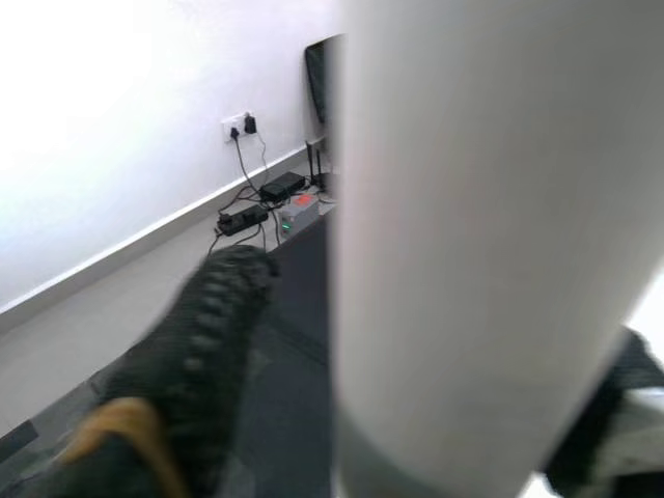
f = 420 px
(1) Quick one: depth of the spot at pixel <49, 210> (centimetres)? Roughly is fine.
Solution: 117
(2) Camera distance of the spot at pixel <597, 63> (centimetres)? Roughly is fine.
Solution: 4
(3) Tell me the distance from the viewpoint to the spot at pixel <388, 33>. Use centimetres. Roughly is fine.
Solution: 4
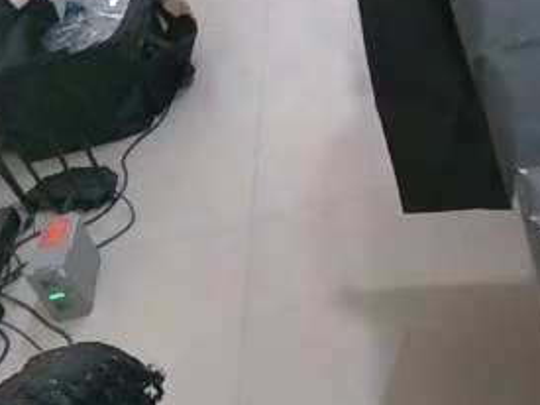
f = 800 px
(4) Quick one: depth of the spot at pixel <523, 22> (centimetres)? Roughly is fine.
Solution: 29
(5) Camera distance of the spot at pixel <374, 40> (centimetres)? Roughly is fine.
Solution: 88
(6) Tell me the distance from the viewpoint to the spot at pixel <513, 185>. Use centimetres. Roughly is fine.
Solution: 22
